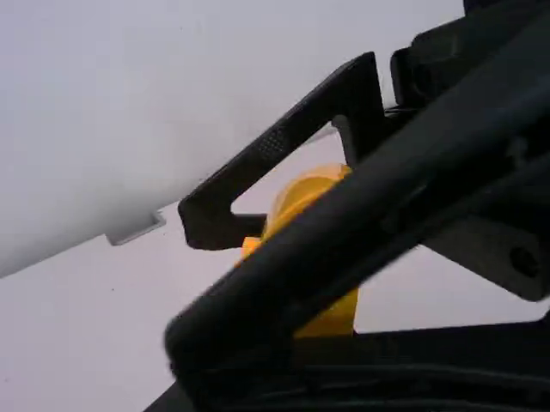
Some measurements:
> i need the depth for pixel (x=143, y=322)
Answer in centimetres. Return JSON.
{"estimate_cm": 31.1}
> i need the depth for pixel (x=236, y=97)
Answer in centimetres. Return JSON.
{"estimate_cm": 45.2}
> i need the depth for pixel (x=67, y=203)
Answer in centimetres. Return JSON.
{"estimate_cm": 37.7}
